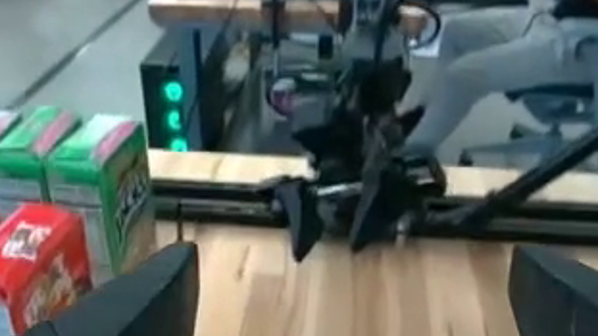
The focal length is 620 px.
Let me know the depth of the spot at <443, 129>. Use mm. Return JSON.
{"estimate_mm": 2401}
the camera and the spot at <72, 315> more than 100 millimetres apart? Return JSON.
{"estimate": false}
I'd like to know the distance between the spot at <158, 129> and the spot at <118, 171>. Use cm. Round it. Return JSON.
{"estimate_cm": 205}
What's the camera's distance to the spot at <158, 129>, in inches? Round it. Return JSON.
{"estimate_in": 96}
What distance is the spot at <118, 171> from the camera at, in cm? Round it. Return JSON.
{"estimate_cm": 43}
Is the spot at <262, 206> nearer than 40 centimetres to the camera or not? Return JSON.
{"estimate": false}
